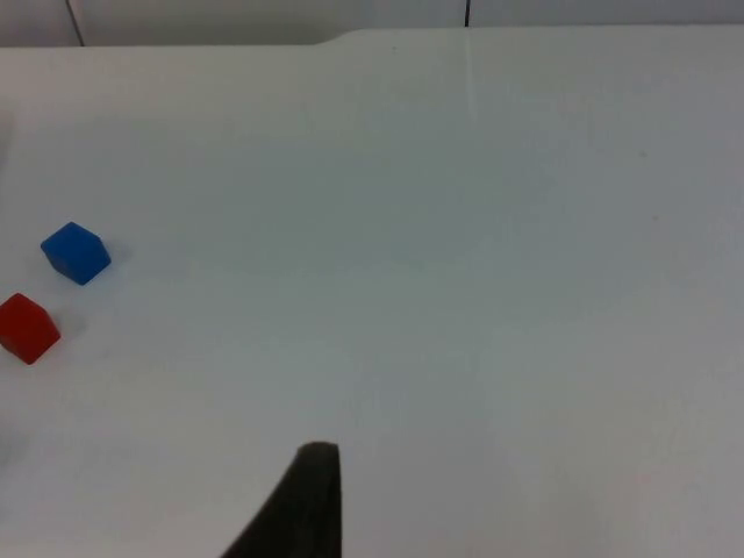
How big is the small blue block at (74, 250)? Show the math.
Physical size ≈ 3.9 cm
Opposite edges: (59, 230), (94, 275)
Apparent size = √((94 − 59)² + (275 − 230)²) = 57 px
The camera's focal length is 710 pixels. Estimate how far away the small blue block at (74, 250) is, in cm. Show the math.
Distance from the camera = focal length × physical size ÷ apparent size = 710 × 3.9 ÷ 57 = 48.6 cm
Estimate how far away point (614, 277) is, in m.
0.510
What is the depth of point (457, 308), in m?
0.494
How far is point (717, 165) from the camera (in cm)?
58.5
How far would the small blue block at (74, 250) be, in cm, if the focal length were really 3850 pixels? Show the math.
Distance from the camera = focal length × physical size ÷ apparent size = 3850 × 3.9 ÷ 57 = 263.4 cm
